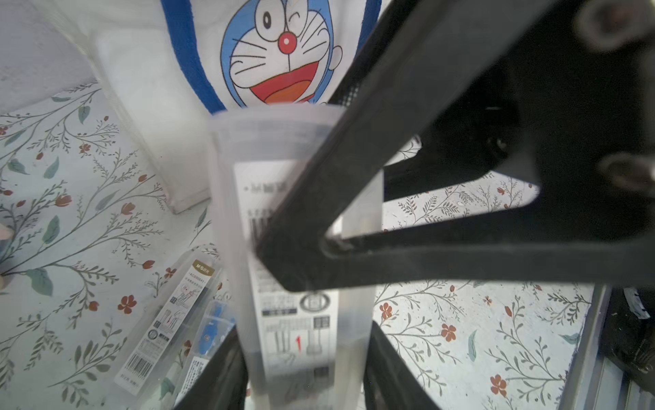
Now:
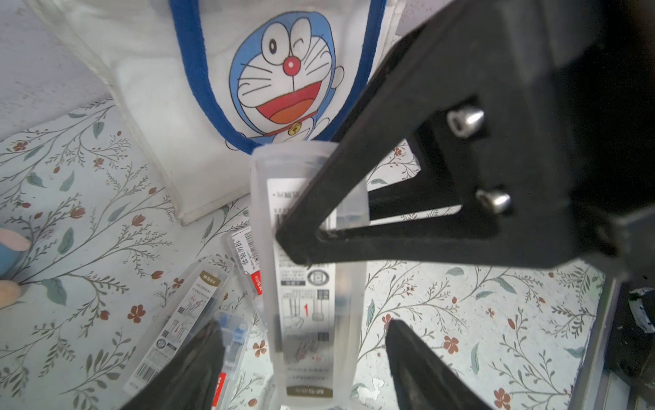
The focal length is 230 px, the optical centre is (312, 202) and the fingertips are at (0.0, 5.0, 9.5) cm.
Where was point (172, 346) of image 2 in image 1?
[164, 337]
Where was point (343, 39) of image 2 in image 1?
[341, 16]
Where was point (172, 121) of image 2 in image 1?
[160, 101]
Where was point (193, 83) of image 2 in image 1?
[180, 56]
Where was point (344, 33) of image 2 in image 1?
[343, 10]
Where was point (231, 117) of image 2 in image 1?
[223, 98]
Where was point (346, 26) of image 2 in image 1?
[345, 2]
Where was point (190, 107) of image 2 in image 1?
[179, 85]
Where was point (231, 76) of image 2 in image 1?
[222, 52]
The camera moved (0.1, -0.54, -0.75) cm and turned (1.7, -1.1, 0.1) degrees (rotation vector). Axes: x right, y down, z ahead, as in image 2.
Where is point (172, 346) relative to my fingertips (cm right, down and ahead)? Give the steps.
In image 1: (164, 337)
Lens distortion: small
Corrected for the turn = (164, 337) rotated by (-1.7, 1.1, -0.1) degrees = (168, 345)
Shift in x = 168 - 172 = -4 px, too small to triangulate
Estimated depth: about 23.1 cm
Right of the camera: about -14.0 cm
Down from the camera: about 13.6 cm
Offset = (right, down, depth) - fingertips = (-14.0, 13.6, 23.1) - (0.0, 5.0, 9.5) = (-14.0, 8.6, 13.6) cm
Between the fingers? no
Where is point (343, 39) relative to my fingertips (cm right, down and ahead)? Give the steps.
In image 1: (341, 16)
Lens distortion: small
Corrected for the turn = (341, 16) rotated by (-1.7, 1.1, -0.1) degrees = (344, 27)
Shift in y = 27 - 39 = -12 px
Pixels from centre = 27 - 202 = -175 px
Depth = (focal length * move down - pixels from centre * move ahead) / shift = (230 * (-0.54) - (-175) * (-0.75)) / (-12) = (-124.2 - 131.25) / (-12) = -255.45 / (-12) = 21.3 cm
Right of the camera: about 2.9 cm
Down from the camera: about -14.2 cm
Offset = (right, down, depth) - fingertips = (2.9, -14.2, 21.3) - (0.0, 5.0, 9.5) = (2.9, -19.2, 11.8) cm
Between the fingers? no
